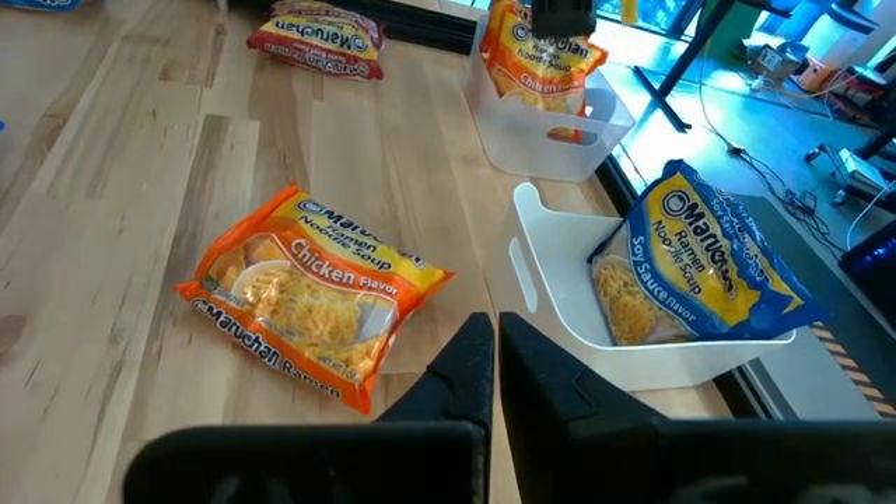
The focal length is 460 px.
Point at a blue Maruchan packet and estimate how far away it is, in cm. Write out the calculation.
Location: (695, 284)
Edge pixels: (616, 340), (758, 230)
Size in pixels = √((758 - 616)² + (340 - 230)²) = 180 px
Real size ≈ 12.7 cm
Depth = focal length · real size / size in pixels = 460 · 12.7 / 180 = 32.5 cm
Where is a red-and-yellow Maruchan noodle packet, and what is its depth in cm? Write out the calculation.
Location: (310, 291)
Edge pixels: (216, 239), (392, 337)
Size in pixels = √((392 - 216)² + (337 - 239)²) = 201 px
Real size ≈ 12.7 cm
Depth = focal length · real size / size in pixels = 460 · 12.7 / 201 = 29.1 cm
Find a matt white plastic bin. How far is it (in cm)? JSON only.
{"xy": [514, 125], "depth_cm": 44.3}
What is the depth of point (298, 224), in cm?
29.2
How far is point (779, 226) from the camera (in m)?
2.419
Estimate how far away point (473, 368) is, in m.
0.075
